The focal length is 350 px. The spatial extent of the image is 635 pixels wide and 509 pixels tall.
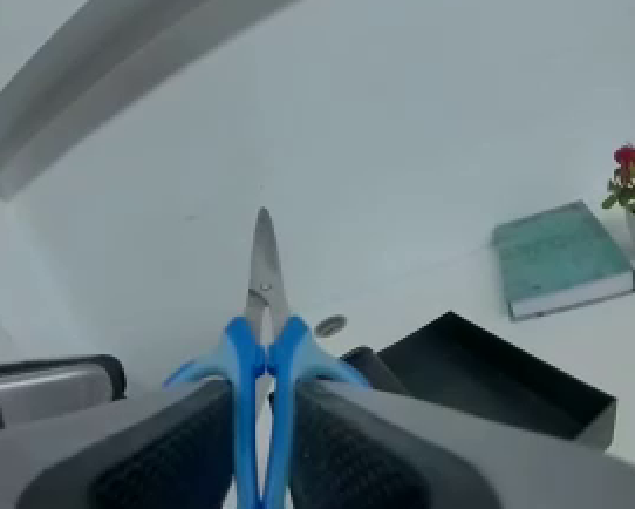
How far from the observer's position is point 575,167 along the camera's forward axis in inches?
23.51

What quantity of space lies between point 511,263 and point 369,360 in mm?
282

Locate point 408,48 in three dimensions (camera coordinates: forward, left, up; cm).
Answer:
(56.0, -17.1, 35.5)

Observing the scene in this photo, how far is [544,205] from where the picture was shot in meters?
0.63

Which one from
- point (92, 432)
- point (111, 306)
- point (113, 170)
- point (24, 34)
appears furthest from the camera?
point (111, 306)

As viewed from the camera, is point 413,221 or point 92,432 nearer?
point 92,432

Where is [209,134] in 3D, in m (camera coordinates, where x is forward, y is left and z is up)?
(0.664, 0.215, 0.241)

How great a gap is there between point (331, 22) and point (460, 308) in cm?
53.3

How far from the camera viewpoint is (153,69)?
2.045 ft

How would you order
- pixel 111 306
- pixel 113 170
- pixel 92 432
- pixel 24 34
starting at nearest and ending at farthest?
pixel 92 432 < pixel 24 34 < pixel 113 170 < pixel 111 306

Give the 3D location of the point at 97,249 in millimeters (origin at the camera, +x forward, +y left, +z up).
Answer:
(820, 574, 1)

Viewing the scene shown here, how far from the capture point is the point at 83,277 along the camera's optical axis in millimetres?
865

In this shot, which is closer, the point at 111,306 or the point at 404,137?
the point at 404,137

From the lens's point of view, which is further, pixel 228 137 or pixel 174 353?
pixel 174 353

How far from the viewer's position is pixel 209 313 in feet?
2.73

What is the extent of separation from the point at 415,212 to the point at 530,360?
1.251 ft

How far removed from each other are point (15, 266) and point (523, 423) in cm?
117.3

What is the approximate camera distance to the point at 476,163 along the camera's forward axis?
2.040 ft

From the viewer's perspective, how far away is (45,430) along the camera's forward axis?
0.06 m

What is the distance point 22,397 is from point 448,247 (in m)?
0.69

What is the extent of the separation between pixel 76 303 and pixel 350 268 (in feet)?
2.64

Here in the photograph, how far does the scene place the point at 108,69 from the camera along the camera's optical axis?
0.63 metres

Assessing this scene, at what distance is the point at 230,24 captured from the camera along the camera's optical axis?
574 mm
